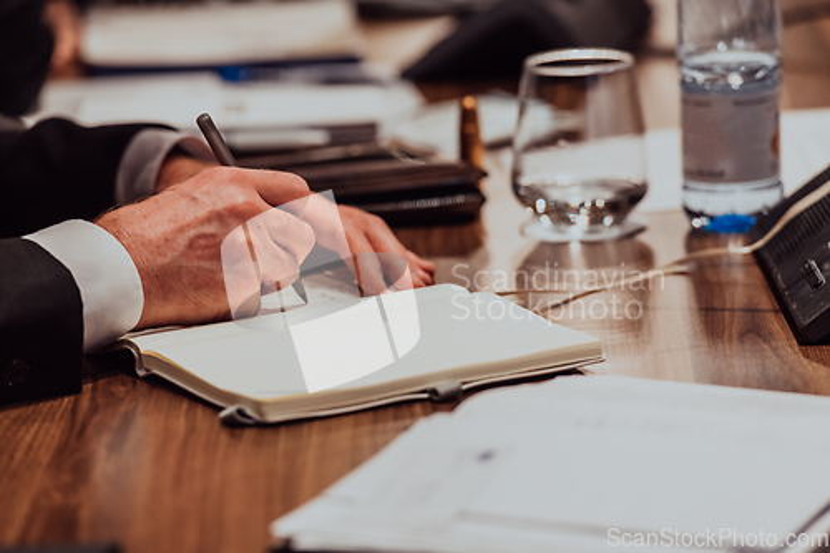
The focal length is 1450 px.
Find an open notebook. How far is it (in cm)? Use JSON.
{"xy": [361, 354], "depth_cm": 70.4}
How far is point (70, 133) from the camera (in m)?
1.00
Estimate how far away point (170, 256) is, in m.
0.77
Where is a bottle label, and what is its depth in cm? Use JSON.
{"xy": [731, 137], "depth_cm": 88.1}
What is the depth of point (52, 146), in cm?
98.1
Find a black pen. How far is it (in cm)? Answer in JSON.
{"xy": [231, 163], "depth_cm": 85.3}
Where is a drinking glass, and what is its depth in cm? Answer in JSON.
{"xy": [580, 145], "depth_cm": 90.5}
